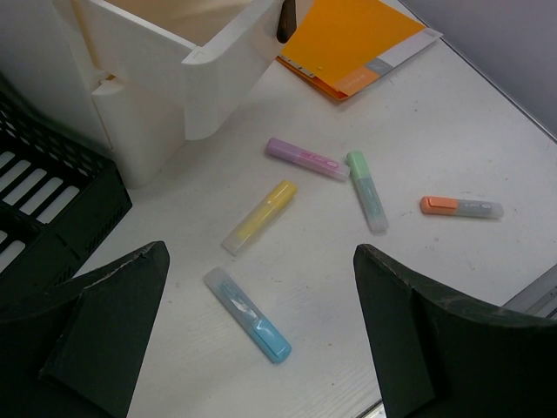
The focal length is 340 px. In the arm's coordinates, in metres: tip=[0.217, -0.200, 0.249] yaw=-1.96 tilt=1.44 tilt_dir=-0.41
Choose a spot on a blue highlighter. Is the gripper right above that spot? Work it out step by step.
Blue highlighter: pixel (258, 326)
Spot straight below the gripper: (227, 347)
Offset right in the picture ≈ 0.028 m
Offset up in the picture ≈ 0.018 m
Picture right, in the arm's axes = (cos(yaw), sin(yaw)) = (cos(-1.96), sin(-1.96)) = (-0.379, -0.925)
Picture up, in the arm's axes = (-sin(yaw), cos(yaw)) = (0.925, -0.379)
Move = offset right × picture right + offset up × picture up = 0.028 × (-0.379, -0.925) + 0.018 × (0.925, -0.379) = (0.006, -0.033) m
Target = tip + move = (0.217, -0.200) + (0.006, -0.033) = (0.223, -0.233) m
Distance to move = √(0.006² + (-0.033)²) = 0.034 m
Lined up (within 0.02 m)? 0.034 ≥ 0.02, so no
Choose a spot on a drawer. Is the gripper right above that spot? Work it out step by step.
Drawer: pixel (200, 52)
Spot straight below the gripper: (227, 347)
Offset right in the picture ≈ -0.042 m
Offset up in the picture ≈ 0.142 m
Picture right, in the arm's axes = (cos(yaw), sin(yaw)) = (cos(-1.96), sin(-1.96)) = (-0.379, -0.925)
Picture up, in the arm's axes = (-sin(yaw), cos(yaw)) = (0.925, -0.379)
Move = offset right × picture right + offset up × picture up = -0.042 × (-0.379, -0.925) + 0.142 × (0.925, -0.379) = (0.147, -0.015) m
Target = tip + move = (0.217, -0.200) + (0.147, -0.015) = (0.364, -0.215) m
Distance to move = √(0.147² + (-0.015)²) = 0.148 m
Lined up (within 0.02 m)? 0.148 ≥ 0.02, so no
